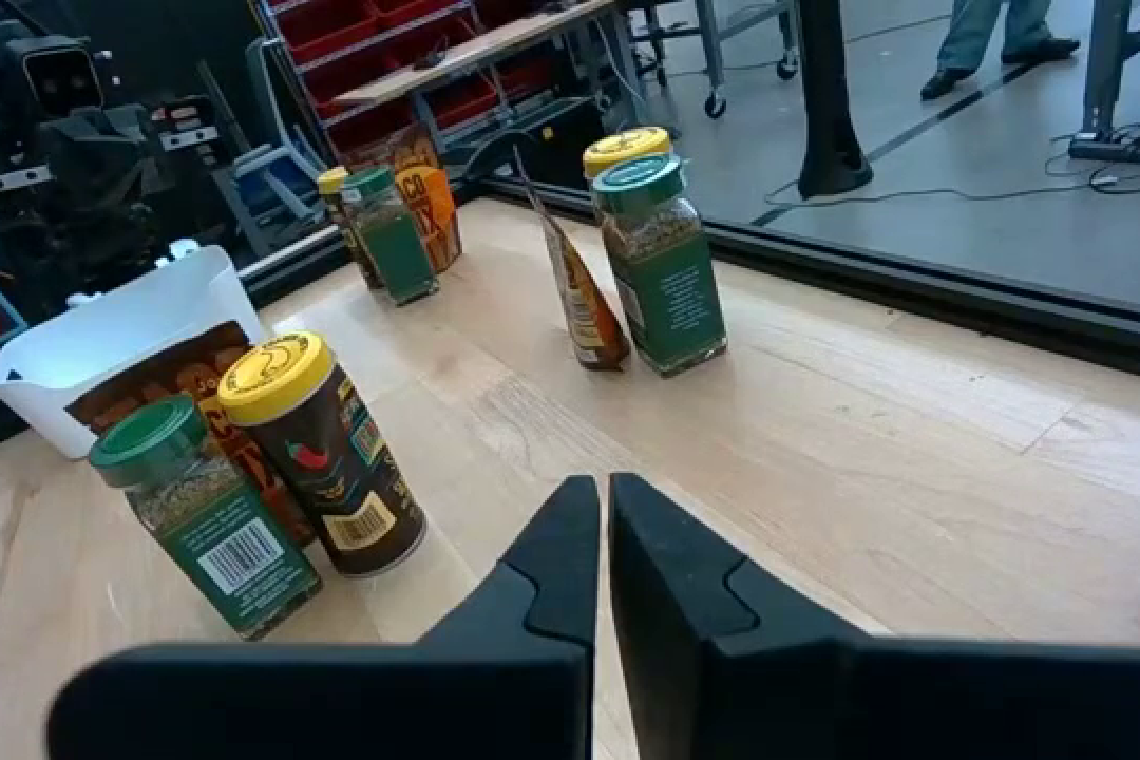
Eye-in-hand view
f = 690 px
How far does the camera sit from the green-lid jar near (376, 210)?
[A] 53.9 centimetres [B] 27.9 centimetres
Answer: [A]
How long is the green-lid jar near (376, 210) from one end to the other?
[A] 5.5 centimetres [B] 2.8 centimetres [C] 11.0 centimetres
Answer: [C]
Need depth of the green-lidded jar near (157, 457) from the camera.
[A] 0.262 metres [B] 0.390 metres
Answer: [A]
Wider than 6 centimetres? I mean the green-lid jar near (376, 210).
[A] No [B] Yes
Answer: [A]
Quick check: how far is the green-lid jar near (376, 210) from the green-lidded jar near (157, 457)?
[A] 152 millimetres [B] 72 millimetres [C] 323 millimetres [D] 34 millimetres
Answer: [C]
